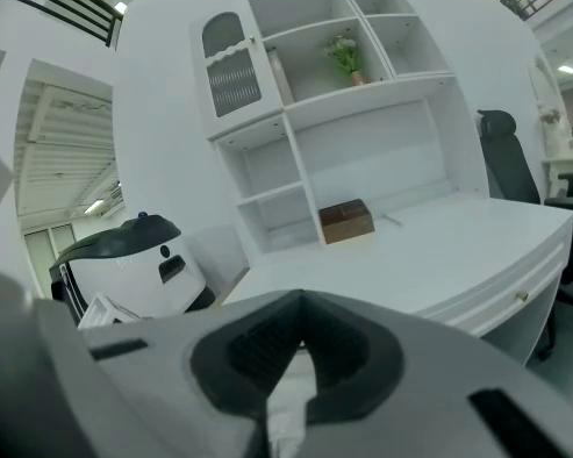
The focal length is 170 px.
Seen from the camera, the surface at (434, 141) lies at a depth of 60 cm.
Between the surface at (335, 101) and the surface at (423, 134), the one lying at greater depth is the surface at (423, 134).
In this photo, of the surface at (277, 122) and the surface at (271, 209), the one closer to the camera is the surface at (277, 122).
